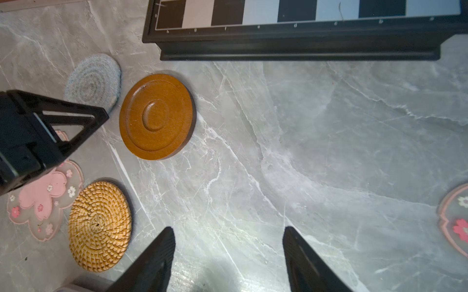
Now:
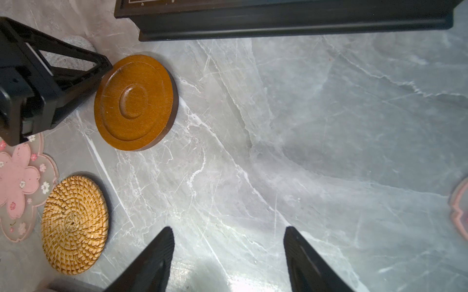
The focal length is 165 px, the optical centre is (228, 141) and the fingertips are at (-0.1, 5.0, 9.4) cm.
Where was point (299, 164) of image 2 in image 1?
[305, 175]
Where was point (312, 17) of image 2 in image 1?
[318, 47]
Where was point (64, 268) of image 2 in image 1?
[90, 266]
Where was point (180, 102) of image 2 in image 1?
[198, 117]
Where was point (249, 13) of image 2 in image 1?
[262, 42]
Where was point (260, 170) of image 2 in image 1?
[270, 180]
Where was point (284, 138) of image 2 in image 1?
[292, 152]
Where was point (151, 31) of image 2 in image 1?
[172, 52]
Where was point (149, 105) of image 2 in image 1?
[169, 119]
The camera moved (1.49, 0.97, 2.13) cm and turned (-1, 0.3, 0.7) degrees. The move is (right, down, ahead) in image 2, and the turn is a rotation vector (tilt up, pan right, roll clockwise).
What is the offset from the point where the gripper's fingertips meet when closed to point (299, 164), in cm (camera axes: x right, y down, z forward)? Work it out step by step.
Match in image 1: (305, 175)
Lens distortion: small
Without the rotation = (305, 175) rotated by (1, -0.3, -0.7) degrees = (304, 171)
Disparity in y = 171 - 164 = 7 px, too small to triangulate
Depth ~ 15.6 cm
Right of the camera ~ 6.7 cm
Down from the camera ~ 2.0 cm
From the fingertips = (right, down, depth) - fingertips = (6.7, 2.0, 15.6) - (-0.1, 5.0, 9.4) = (6.8, -3.0, 6.2) cm
Between the fingers? no
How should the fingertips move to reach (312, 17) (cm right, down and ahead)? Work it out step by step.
Match in image 1: (318, 47)
Lens distortion: small
Without the rotation = (318, 47) rotated by (1, -0.3, -0.7) degrees = (317, 42)
Disparity in y = 42 - 17 = 25 px
Pixels from centre = 42 - 141 = -99 px
Depth = (focal length * move down - pixels from centre * move ahead) / disparity = (165 * 0.97 - (-99) * 2.13) / 25 = (160.05 - (-210.87)) / 25 = 370.92 / 25 = 14.8 cm
Right of the camera ~ 7.6 cm
Down from the camera ~ -10.5 cm
From the fingertips = (right, down, depth) - fingertips = (7.6, -10.5, 14.8) - (-0.1, 5.0, 9.4) = (7.7, -15.5, 5.4) cm
Between the fingers? no
